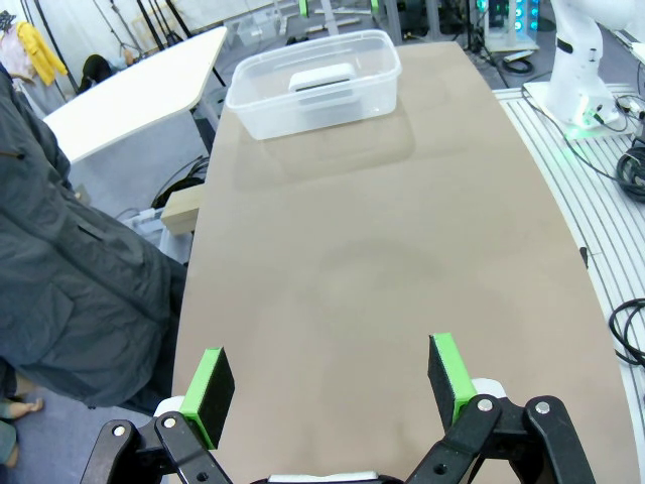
Query: The surface at (x=20, y=221): more than 22cm from the lens or not? Write 1 for yes and 0 for no.
Result: 1
Query: whether the surface at (x=603, y=415) is farther from the viewer than the surface at (x=112, y=283)
Write 1 for yes and 0 for no.
Result: 0
Query: Between the surface at (x=603, y=415) and the surface at (x=124, y=374), what's the distance?
Result: Somewhere around 72.5cm.
Query: Estimate how far the surface at (x=20, y=221) lies from the surface at (x=105, y=306) in the physical scene.
Result: roughly 19.3cm
